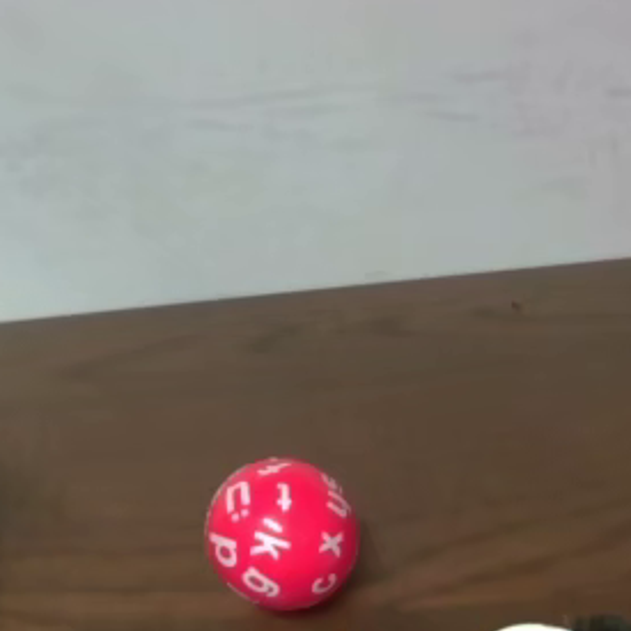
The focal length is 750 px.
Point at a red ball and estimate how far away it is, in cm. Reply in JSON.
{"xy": [281, 517], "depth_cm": 28.4}
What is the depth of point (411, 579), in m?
0.33
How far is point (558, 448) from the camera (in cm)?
39.1
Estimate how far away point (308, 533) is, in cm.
28.4
